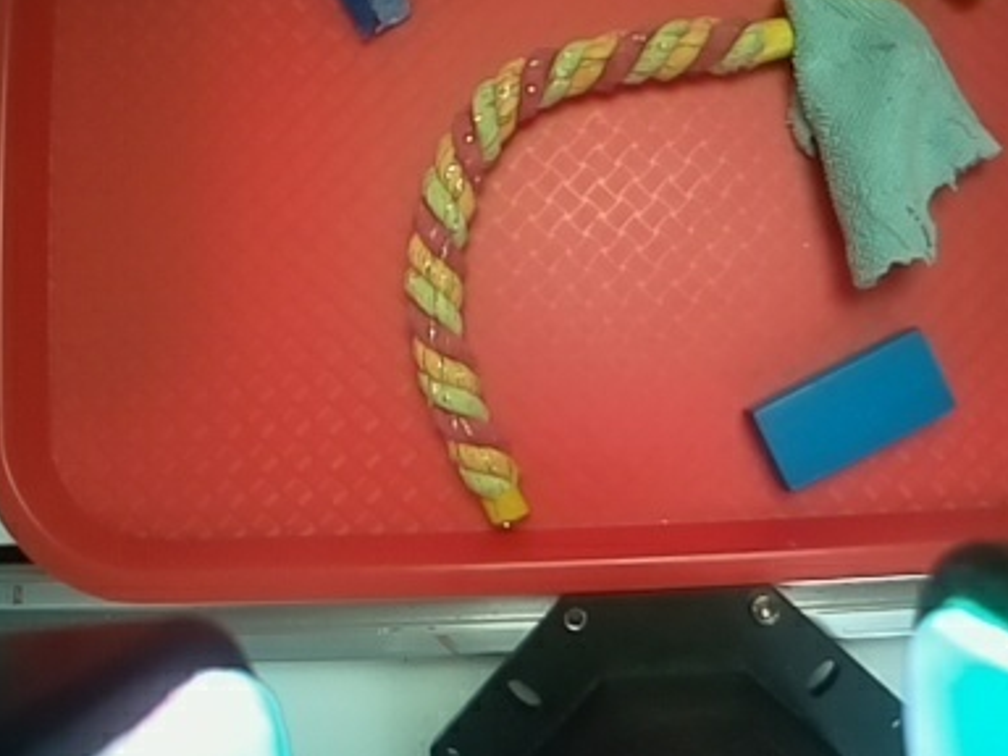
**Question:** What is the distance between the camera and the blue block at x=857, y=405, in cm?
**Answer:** 27.3 cm.

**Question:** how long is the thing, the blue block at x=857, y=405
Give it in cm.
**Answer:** 6.3 cm.

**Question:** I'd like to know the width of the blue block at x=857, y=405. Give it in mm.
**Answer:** 30 mm.

